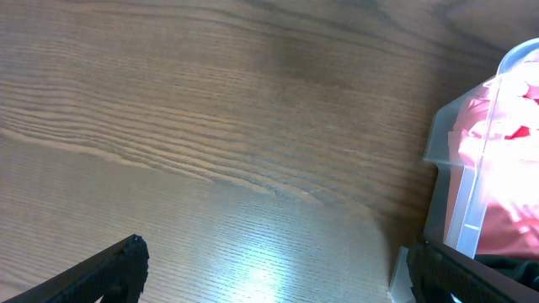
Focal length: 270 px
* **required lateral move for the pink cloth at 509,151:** Right.
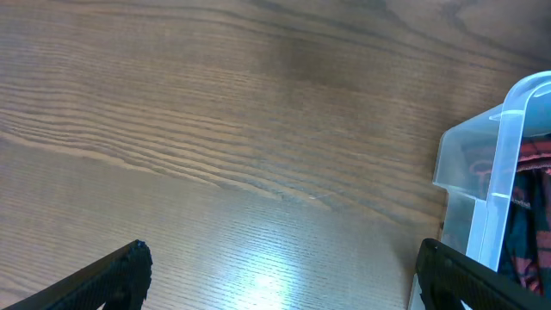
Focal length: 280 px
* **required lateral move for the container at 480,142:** Right.
